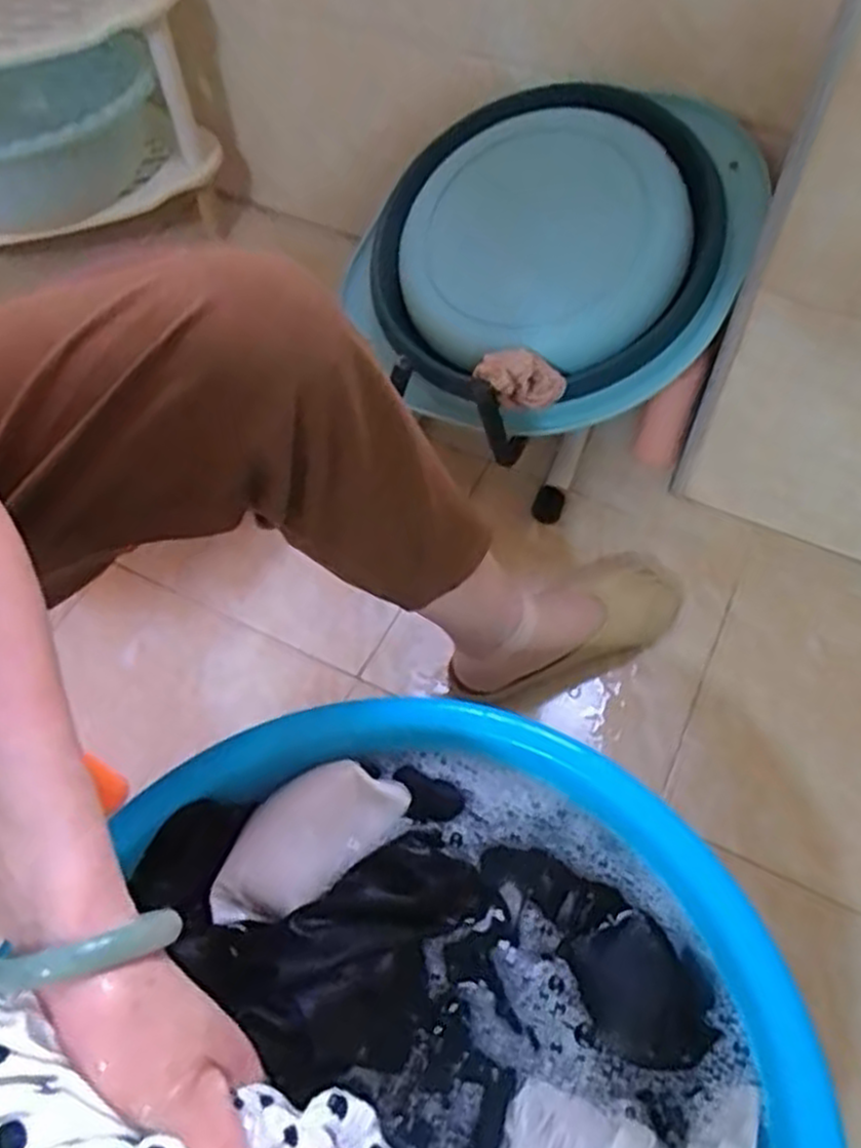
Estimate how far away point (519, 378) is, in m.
0.68
